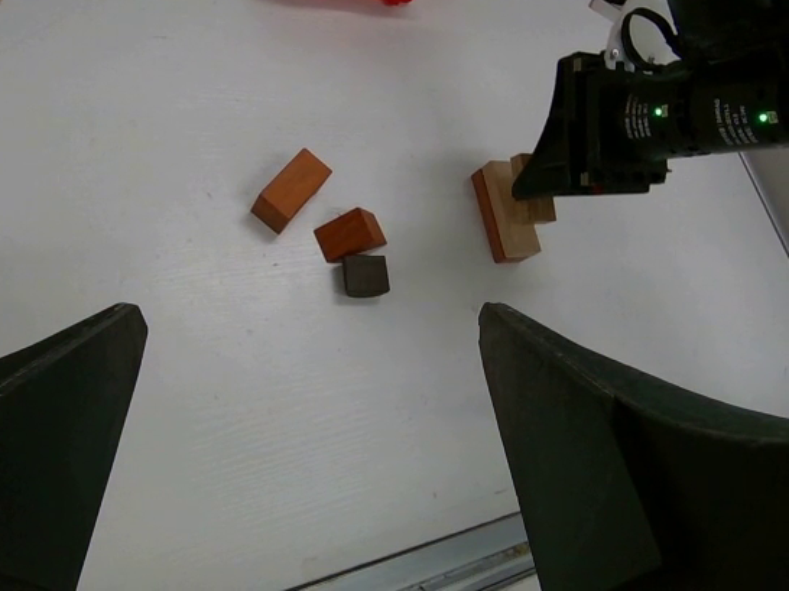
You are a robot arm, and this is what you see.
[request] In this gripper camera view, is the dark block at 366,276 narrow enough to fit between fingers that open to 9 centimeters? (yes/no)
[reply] Yes
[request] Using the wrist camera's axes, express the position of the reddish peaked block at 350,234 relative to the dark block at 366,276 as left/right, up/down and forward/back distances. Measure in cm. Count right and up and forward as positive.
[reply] [-1.2, 3.2, 0.6]
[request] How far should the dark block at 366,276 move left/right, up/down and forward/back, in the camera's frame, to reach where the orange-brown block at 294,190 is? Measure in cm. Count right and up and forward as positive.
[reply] [-5.5, 6.5, -1.1]
